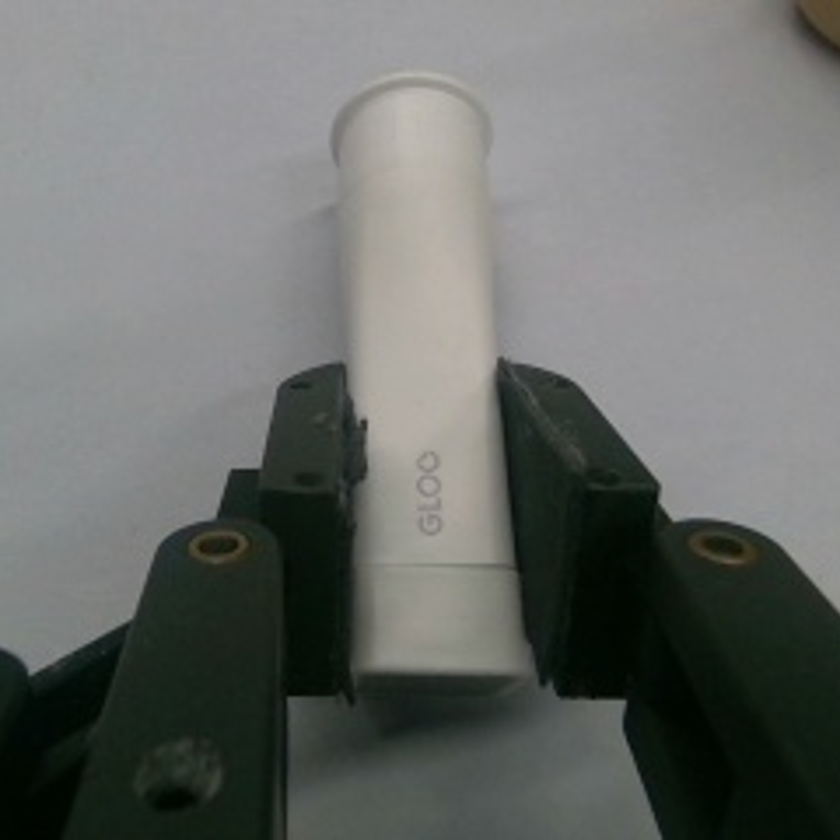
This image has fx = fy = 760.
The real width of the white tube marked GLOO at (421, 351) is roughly 17mm.
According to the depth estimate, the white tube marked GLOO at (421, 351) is 87mm from the camera.
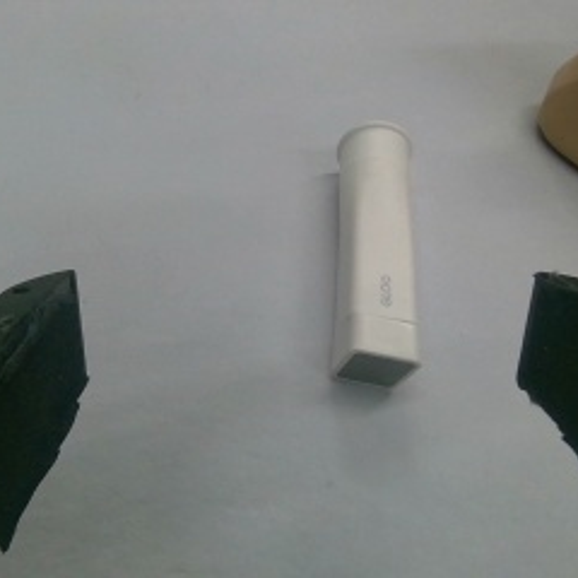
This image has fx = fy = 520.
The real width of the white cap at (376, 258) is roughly 22mm.
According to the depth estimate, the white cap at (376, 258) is 153mm from the camera.
